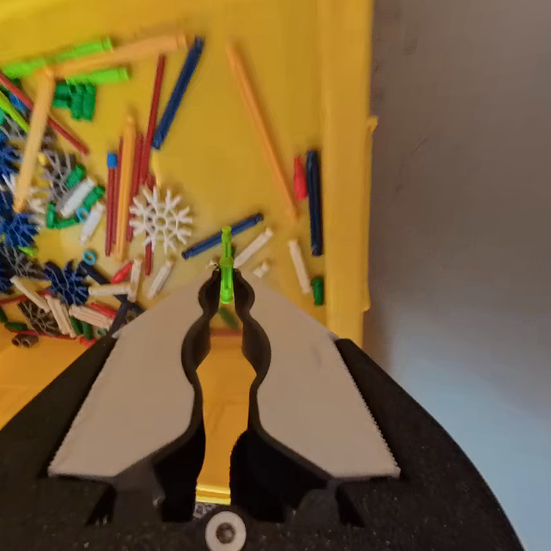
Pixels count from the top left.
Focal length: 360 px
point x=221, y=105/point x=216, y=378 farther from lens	point x=216, y=378
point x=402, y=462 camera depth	2.6 in
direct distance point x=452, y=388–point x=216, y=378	5.9 in
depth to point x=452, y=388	9.4 in
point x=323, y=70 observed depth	5.3 in
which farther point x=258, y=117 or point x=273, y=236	point x=273, y=236
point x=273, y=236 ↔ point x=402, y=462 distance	6.1 in
